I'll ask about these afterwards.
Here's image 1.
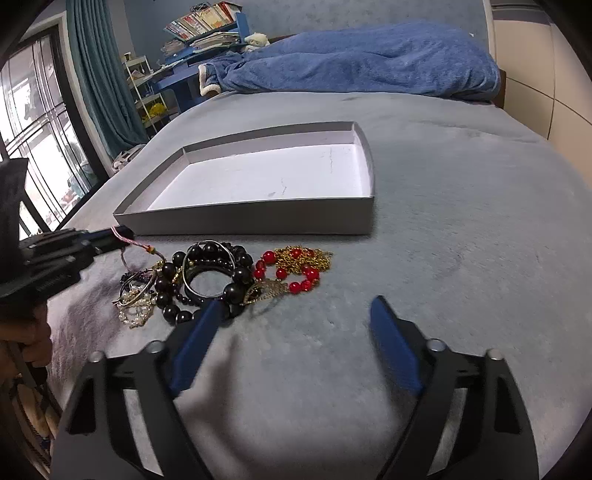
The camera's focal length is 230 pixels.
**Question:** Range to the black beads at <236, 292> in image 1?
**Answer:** Roughly 5.6 inches from the viewpoint.

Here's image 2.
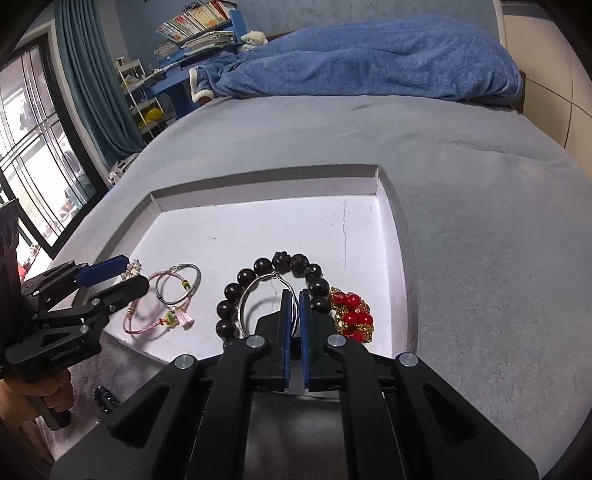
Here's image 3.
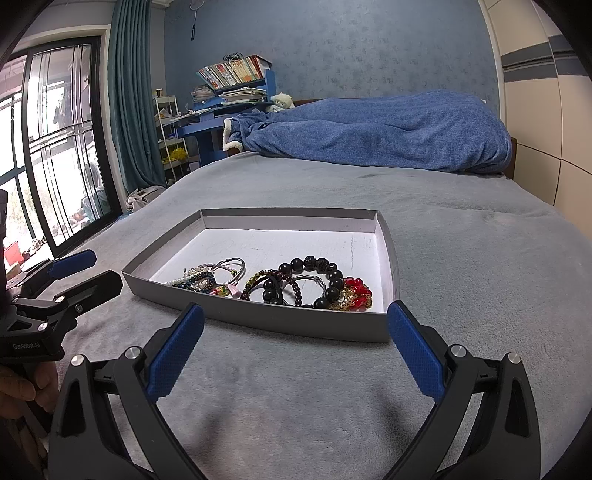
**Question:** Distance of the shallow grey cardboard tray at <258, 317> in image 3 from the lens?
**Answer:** It's about 6.9 inches away.

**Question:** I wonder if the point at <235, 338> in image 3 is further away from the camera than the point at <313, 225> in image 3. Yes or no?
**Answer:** No

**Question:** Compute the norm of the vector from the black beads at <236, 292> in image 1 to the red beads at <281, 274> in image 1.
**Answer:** Roughly 1.4 inches.

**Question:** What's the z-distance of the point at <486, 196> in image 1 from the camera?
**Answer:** 7.3 inches or so.

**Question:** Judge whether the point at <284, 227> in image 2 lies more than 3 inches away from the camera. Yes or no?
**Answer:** Yes

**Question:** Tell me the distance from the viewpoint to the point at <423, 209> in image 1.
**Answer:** Depth: 7.4 inches.

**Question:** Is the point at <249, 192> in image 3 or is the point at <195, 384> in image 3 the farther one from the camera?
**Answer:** Looks like the point at <249, 192> in image 3.

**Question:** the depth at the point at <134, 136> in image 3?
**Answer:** Close to 59.0 inches.

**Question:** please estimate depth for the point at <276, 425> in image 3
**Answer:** The camera is 4.3 inches from the point at <276, 425> in image 3.

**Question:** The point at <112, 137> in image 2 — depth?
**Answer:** 51.3 inches or so.

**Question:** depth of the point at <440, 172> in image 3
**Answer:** Its depth is about 26.3 inches.

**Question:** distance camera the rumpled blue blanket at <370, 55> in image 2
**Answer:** The rumpled blue blanket at <370, 55> in image 2 sits about 22.9 inches away.

